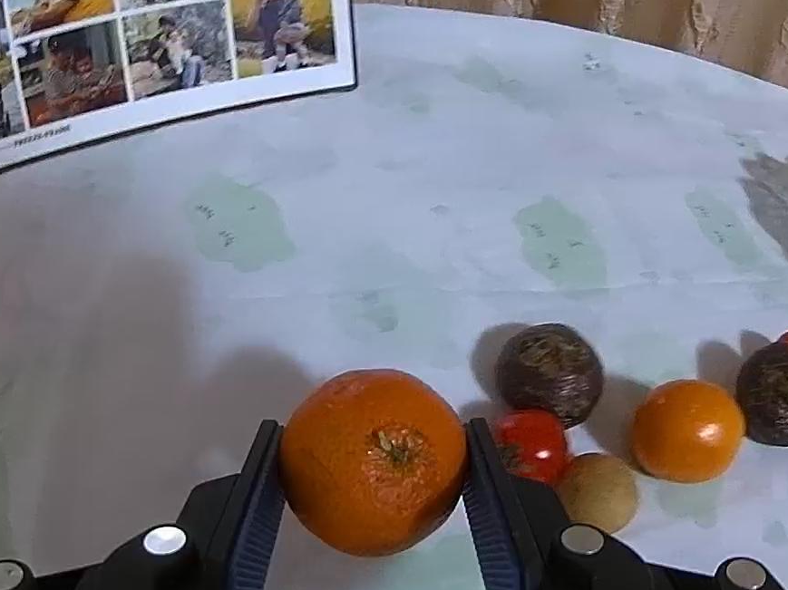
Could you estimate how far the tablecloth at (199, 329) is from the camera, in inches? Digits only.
8.0
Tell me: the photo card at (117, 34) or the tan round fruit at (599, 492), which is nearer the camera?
tan round fruit
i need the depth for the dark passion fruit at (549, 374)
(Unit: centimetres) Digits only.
17.8
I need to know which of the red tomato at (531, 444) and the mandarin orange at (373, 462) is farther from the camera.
red tomato
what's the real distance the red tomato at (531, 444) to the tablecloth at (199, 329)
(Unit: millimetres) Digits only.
127
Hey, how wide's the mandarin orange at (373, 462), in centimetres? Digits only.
3.7
